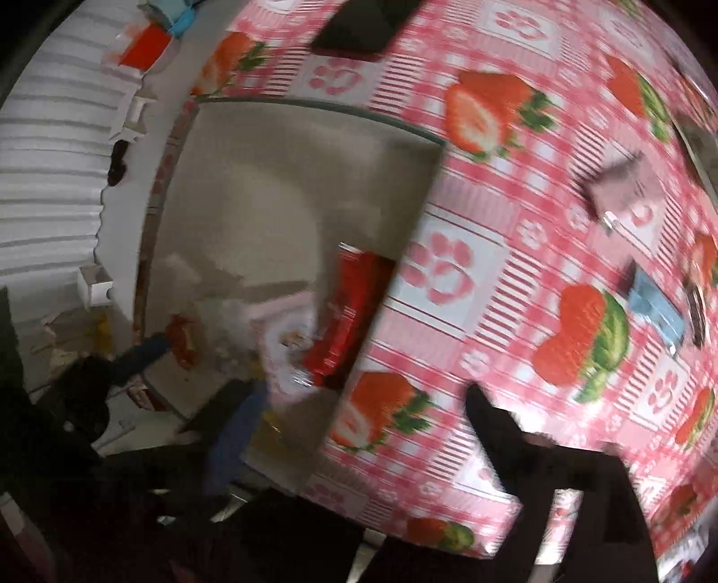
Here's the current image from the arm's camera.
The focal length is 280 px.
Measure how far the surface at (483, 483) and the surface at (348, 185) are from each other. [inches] 10.2 in
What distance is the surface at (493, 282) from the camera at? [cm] 16.2 cm
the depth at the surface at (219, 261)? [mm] 210 mm
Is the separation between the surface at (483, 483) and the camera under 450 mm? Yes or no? yes
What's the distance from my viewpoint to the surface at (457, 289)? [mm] 170 mm
